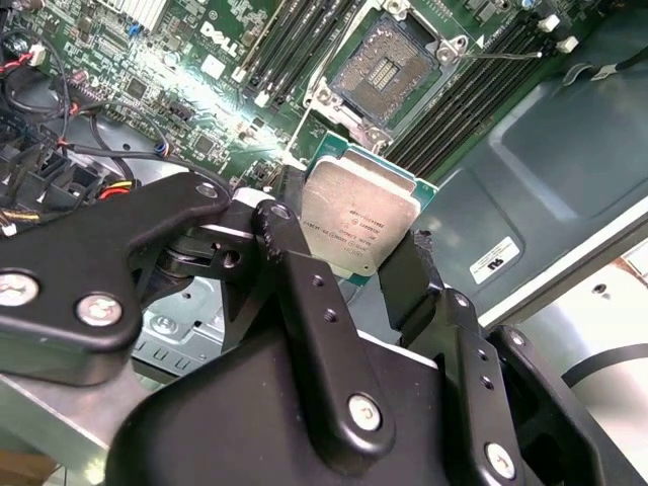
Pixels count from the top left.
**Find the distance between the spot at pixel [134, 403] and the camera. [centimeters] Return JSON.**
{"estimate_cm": 6.2}

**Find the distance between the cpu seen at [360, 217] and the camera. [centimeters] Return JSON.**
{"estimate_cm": 15.0}

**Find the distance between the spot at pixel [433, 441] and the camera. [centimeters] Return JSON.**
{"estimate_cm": 7.5}

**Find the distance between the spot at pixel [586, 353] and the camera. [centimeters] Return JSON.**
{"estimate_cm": 33.9}

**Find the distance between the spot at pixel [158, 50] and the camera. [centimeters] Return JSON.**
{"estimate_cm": 26.6}

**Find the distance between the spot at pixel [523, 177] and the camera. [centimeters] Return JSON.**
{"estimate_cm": 24.8}

